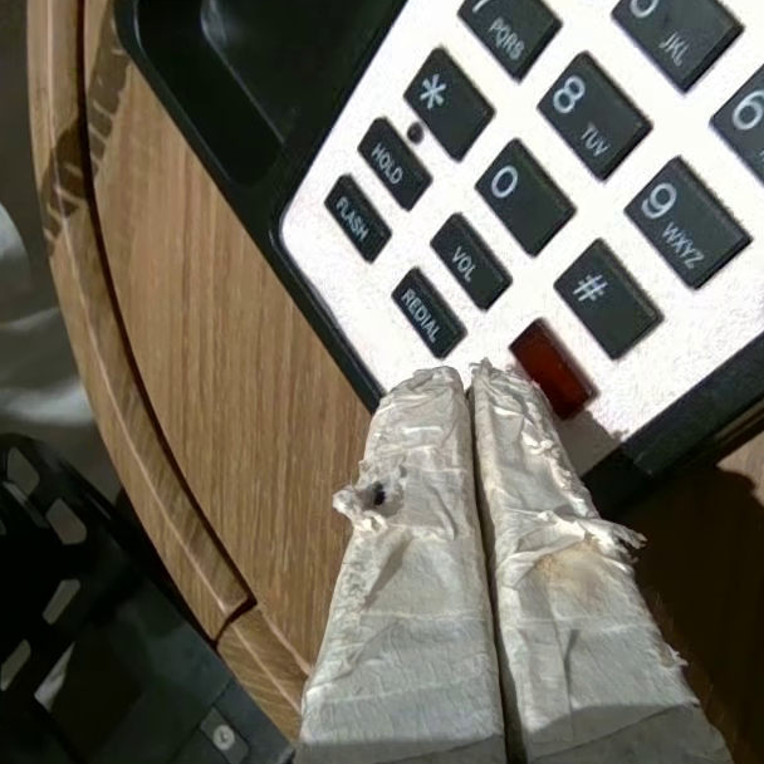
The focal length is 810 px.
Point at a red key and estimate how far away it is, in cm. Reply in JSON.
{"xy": [553, 368], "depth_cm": 12.2}
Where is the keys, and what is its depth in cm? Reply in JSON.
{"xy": [656, 212], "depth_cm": 10.7}
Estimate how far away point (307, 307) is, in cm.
15.5
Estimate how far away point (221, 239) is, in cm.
21.5
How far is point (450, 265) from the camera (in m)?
0.130
